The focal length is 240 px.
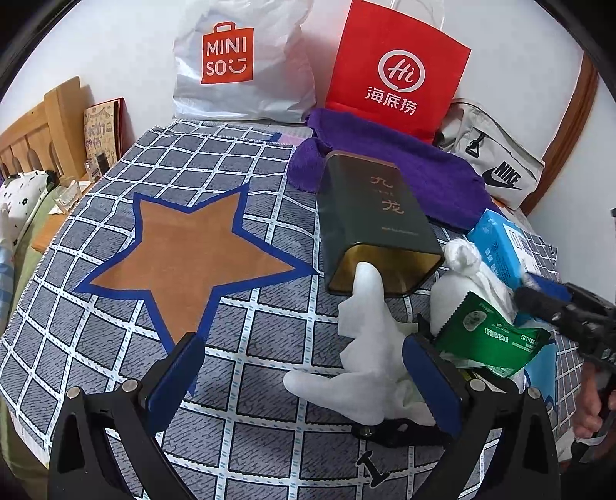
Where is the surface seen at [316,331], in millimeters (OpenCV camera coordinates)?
(8, 45, 161)

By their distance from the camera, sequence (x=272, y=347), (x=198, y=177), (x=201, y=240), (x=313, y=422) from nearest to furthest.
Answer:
(x=313, y=422) → (x=272, y=347) → (x=201, y=240) → (x=198, y=177)

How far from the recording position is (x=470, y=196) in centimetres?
34.2

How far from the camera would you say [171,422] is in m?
0.10

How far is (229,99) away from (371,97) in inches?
9.65

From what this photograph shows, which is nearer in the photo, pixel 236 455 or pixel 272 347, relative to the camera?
pixel 236 455

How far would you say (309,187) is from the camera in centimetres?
24.4

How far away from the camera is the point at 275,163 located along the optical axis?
0.889ft

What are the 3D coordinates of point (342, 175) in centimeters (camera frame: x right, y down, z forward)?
(3.1, -7.3, 17.7)

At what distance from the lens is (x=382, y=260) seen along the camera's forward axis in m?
0.15

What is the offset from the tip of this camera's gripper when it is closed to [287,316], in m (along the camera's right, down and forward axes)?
(-0.012, 0.000, 0.034)

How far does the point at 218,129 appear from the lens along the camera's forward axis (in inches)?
11.79

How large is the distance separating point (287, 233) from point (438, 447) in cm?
22.2

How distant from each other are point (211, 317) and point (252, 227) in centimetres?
8.6

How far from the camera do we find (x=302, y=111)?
1.121 feet

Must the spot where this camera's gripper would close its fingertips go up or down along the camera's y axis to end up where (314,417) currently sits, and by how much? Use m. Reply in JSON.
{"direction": "down", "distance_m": 0.060}

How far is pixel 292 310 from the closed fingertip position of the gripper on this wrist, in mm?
38

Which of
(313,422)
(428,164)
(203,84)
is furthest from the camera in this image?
(428,164)

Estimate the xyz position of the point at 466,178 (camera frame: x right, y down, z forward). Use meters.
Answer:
(0.321, -0.176, 0.362)

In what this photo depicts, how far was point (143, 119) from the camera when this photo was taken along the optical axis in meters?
0.45

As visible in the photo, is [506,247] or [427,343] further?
[506,247]

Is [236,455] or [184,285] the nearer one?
[236,455]

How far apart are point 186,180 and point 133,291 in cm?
14.1

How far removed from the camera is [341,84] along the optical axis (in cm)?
32.3

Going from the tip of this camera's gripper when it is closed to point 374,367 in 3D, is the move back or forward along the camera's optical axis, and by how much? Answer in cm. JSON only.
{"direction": "back", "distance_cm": 2.9}

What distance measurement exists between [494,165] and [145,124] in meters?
0.88
